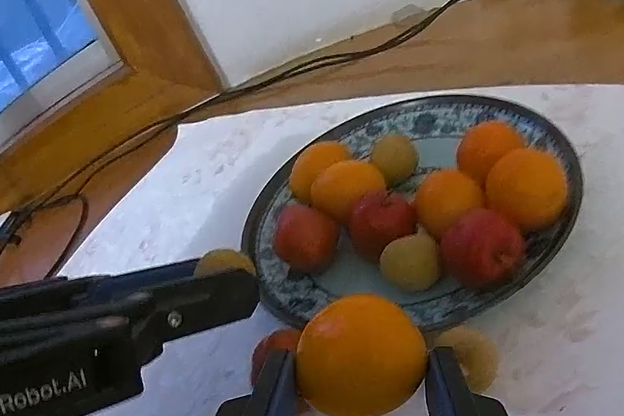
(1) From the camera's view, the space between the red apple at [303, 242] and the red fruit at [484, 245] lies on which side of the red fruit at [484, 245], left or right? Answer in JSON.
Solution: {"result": "left"}
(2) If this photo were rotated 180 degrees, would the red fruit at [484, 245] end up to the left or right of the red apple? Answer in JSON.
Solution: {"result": "left"}
